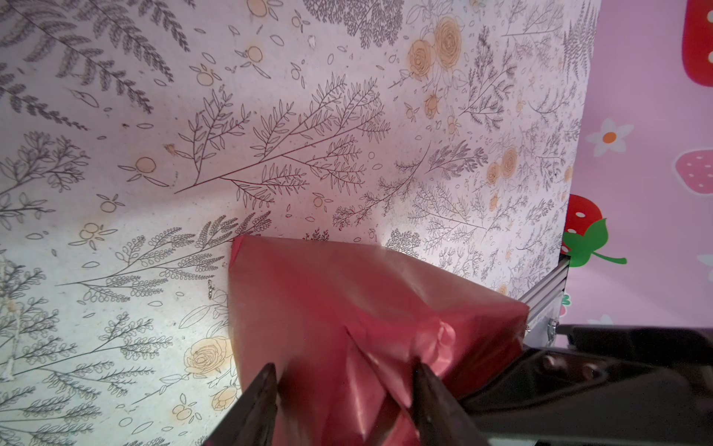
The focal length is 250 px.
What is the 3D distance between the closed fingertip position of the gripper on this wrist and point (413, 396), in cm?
2.6

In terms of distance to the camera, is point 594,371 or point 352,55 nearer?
point 594,371

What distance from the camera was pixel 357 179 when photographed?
0.704 ft

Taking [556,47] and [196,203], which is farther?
[556,47]

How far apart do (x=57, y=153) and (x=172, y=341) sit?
0.113 meters

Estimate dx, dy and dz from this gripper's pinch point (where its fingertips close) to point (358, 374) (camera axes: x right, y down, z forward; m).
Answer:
(0.005, -0.012, -0.020)

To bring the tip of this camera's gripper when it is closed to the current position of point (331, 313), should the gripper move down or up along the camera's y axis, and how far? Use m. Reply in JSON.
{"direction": "up", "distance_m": 0.026}

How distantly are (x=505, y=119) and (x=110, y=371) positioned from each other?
440mm

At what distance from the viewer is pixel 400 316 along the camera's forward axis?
0.293 feet

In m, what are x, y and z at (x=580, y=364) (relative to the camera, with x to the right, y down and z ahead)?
(0.102, 0.053, 0.108)

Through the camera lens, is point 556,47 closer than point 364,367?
No

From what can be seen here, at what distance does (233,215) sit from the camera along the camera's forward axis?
167 millimetres

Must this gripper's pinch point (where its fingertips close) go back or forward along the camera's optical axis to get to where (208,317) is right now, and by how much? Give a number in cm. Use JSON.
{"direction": "forward", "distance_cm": 7.8}

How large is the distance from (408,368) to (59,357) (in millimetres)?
185

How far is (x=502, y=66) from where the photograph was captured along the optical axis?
0.953 feet

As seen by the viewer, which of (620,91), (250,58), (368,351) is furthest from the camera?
(620,91)

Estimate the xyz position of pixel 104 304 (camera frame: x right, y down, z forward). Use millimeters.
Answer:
(-136, 37, 140)

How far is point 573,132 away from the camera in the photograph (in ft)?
1.446

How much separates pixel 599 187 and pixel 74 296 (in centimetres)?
76.1

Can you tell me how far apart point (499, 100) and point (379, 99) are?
7.38 inches

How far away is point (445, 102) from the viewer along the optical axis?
0.253m

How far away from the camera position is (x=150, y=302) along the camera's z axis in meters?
0.152

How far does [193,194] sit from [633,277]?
0.756 meters

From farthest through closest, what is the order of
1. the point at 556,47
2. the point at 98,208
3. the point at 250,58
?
the point at 556,47
the point at 250,58
the point at 98,208

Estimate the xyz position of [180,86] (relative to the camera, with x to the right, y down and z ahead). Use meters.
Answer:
(-0.092, -0.077, 0.138)

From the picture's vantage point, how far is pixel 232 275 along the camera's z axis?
16.2 centimetres

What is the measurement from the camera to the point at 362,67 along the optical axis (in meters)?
0.195
